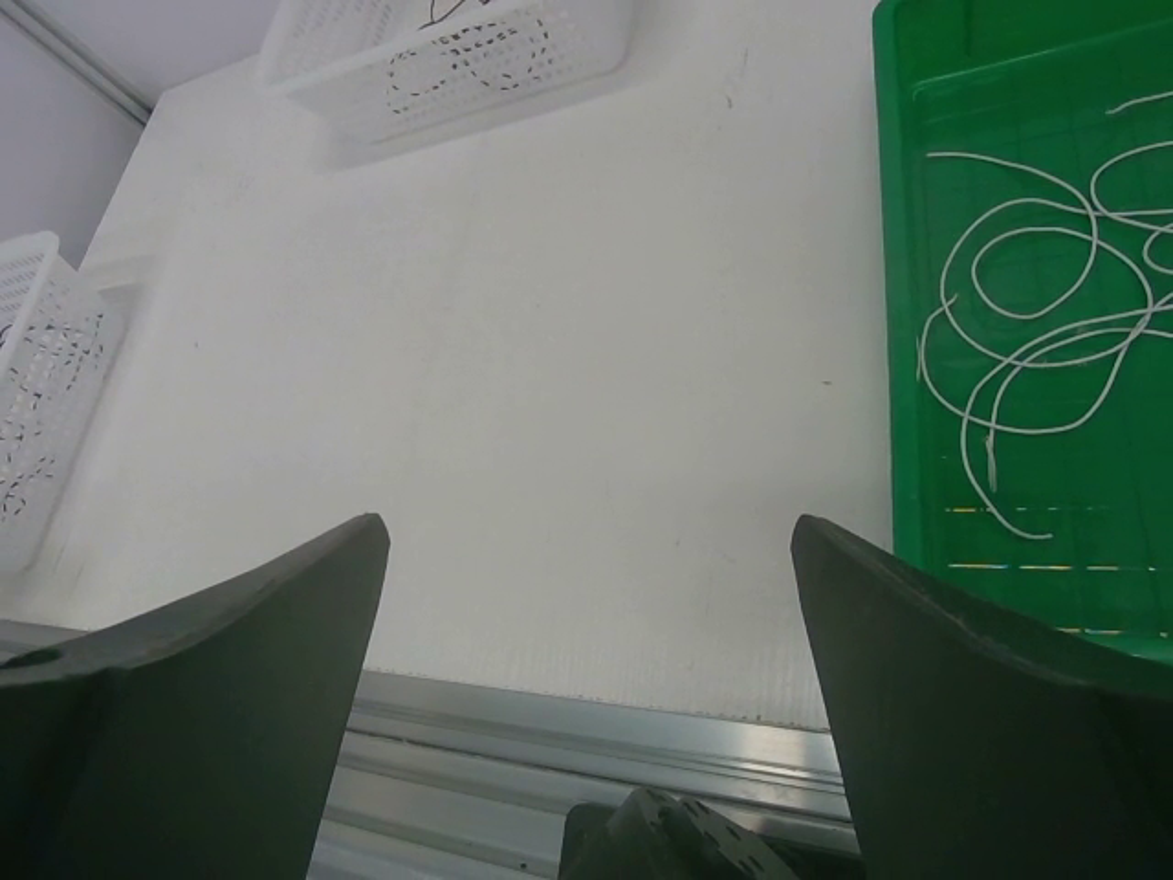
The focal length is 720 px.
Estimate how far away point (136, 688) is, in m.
0.069
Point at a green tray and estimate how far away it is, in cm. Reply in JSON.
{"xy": [1016, 81], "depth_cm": 44.4}
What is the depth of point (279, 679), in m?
0.100
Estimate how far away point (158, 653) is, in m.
0.075
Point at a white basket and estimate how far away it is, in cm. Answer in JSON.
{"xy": [356, 63], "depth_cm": 57.0}
